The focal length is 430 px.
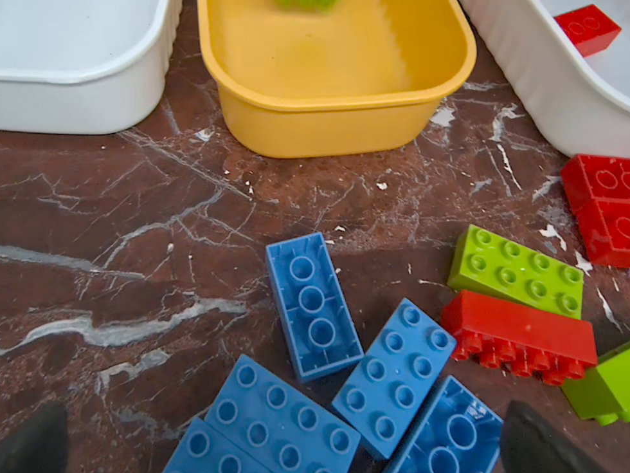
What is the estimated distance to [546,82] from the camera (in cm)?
29.1

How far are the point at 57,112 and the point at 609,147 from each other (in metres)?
0.343

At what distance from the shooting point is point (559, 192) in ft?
0.991

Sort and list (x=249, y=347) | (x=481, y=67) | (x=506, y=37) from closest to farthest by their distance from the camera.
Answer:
1. (x=249, y=347)
2. (x=506, y=37)
3. (x=481, y=67)

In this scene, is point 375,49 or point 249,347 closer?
point 249,347

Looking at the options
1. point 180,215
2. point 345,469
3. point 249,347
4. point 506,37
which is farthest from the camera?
point 506,37

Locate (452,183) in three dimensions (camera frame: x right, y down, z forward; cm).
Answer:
(9.1, -3.5, 29.5)

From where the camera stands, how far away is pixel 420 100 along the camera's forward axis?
0.234 meters

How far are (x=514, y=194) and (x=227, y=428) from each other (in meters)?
0.223

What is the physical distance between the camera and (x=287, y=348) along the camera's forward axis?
0.236 meters

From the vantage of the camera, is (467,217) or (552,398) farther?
(467,217)

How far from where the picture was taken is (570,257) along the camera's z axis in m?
0.282

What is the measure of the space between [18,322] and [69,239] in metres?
0.048

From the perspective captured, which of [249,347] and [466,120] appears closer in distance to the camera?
[249,347]

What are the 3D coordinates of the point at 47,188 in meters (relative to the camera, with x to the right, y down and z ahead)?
(-0.165, -0.028, 0.254)

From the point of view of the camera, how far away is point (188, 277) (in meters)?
0.244

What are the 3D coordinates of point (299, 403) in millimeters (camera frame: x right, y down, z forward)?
(-8, 70, 207)

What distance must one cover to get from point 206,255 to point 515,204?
0.201 metres

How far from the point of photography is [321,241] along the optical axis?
0.781 ft

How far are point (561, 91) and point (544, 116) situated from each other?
25mm

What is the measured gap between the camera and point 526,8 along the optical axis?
0.291m

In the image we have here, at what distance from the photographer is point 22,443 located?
0.267 feet

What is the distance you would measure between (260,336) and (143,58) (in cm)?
16.1
